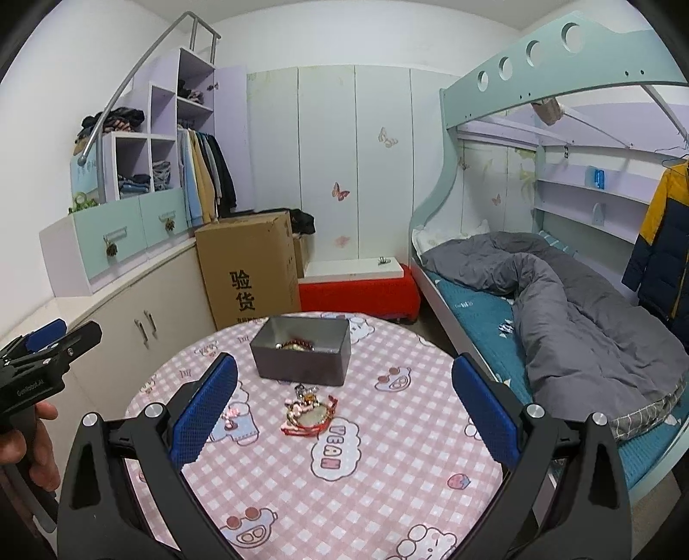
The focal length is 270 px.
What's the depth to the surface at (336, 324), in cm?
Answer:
The depth is 44.6 centimetres.
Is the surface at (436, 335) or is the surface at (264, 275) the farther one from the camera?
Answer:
That would be the surface at (436, 335).
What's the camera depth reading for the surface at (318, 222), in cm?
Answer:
186.1 centimetres from the camera.
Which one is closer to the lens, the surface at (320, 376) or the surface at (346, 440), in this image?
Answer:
The surface at (346, 440) is in front.
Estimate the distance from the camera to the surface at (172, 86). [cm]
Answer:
Around 92.3 centimetres.
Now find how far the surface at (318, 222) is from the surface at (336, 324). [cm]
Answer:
Best guess: 150.4 centimetres.
